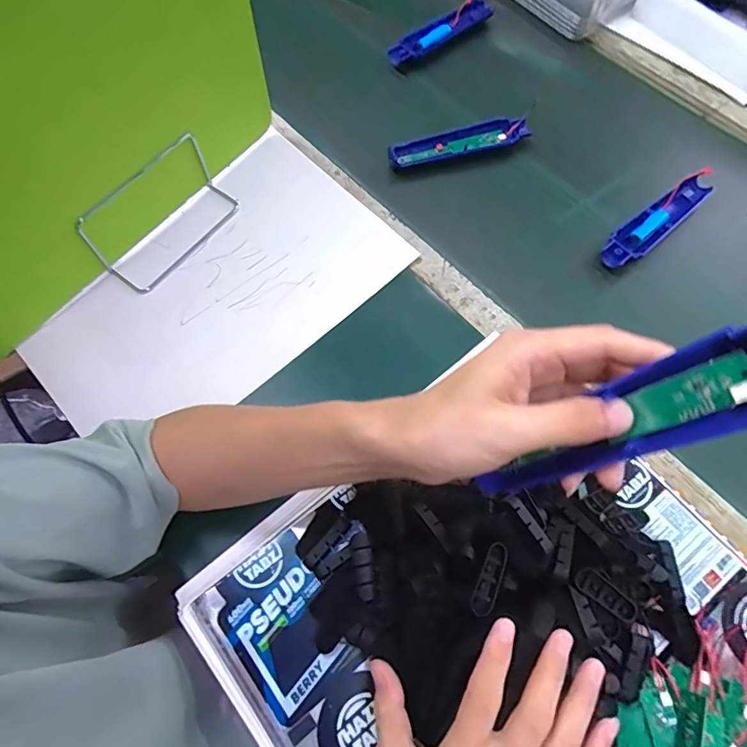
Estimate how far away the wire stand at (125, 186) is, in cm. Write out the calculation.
Opposite edges: (98, 261), (209, 171)
Actual size ≈ 14.6 cm
Size in the image = √((209 - 98)² + (261 - 171)²) = 143 px
Focal length ≈ 500 px
Distance = focal length × actual size / size in the image = 500 × 14.6 / 143 = 51.0 cm
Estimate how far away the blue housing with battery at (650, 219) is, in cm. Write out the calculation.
Opposite edges: (601, 264), (707, 185)
Actual size ≈ 14.8 cm
Size in the image = √((707 - 601)² + (264 - 185)²) = 132 px
Distance = focal length × actual size / size in the image = 500 × 14.8 / 132 = 56.1 cm
